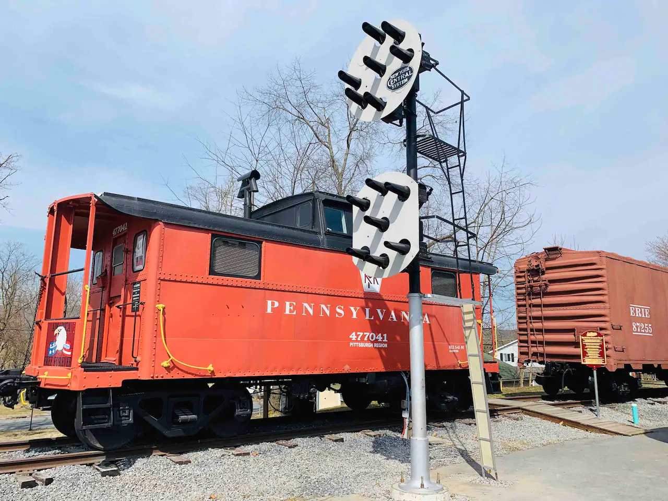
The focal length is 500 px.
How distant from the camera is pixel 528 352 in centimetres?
1462

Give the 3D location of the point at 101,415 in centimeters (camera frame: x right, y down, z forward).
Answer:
(-295, 209, 633)

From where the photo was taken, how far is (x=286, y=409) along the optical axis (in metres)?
10.4

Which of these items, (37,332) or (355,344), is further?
(355,344)

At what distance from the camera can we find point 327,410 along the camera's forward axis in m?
12.6

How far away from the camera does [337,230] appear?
8.74m

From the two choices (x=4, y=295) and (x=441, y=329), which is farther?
(x=4, y=295)

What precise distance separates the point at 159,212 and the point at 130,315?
1.58m

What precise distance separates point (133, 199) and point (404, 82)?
3.90 m

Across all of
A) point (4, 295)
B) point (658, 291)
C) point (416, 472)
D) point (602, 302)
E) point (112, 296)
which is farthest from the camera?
point (4, 295)

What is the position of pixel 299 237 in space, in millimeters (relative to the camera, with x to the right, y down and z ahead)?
(-558, -214, 8039)

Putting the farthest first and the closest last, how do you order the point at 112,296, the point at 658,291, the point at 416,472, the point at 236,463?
the point at 658,291 > the point at 112,296 > the point at 236,463 > the point at 416,472

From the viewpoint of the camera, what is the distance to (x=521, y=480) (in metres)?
5.77

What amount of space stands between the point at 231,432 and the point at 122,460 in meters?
1.78

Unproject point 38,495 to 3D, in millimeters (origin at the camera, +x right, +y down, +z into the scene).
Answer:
(-2939, 2440, 4977)

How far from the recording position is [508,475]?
237 inches

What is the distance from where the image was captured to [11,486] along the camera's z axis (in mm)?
5156

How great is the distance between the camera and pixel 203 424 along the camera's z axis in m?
7.13

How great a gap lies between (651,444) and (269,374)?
20.5 feet

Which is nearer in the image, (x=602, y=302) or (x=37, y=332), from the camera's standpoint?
(x=37, y=332)

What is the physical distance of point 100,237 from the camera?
27.9 ft

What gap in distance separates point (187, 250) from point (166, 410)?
2212 millimetres

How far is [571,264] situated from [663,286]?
425 centimetres
